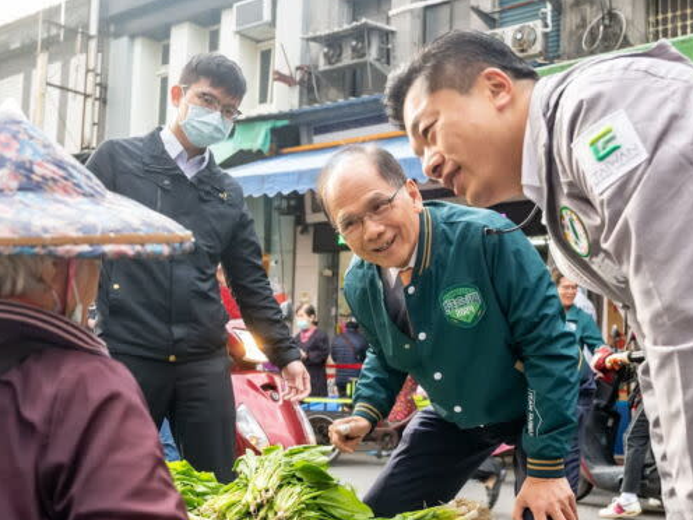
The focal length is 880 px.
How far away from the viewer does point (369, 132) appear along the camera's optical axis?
46.5 ft

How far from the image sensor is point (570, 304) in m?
8.01

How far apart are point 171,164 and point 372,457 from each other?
722cm

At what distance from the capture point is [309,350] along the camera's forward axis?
11559 millimetres

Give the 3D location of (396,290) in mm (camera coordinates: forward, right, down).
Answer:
(2915, 165, 101)

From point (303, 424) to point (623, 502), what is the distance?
2.66 metres

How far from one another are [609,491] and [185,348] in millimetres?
4997

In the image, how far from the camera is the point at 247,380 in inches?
286

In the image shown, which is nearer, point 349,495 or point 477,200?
point 477,200

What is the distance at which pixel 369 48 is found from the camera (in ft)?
47.7

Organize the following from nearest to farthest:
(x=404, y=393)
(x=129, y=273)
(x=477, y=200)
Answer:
(x=477, y=200)
(x=129, y=273)
(x=404, y=393)

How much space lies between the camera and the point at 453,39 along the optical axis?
7.07ft

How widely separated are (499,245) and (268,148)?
499 inches

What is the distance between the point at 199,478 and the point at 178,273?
1010 millimetres

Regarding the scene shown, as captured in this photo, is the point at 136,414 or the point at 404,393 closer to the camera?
the point at 136,414

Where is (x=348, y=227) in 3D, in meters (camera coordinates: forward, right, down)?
(2.81, 0.01, -0.10)

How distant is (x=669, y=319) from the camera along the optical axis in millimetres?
1370

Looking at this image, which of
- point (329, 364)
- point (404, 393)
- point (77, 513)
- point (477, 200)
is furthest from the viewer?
point (329, 364)

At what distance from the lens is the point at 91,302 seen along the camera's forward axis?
1.61 m

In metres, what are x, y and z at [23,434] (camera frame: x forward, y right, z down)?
(1.29, -0.48, 0.26)

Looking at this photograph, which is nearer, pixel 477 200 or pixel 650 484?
pixel 477 200

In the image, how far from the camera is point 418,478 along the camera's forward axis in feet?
9.20

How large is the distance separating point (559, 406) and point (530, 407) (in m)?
0.10
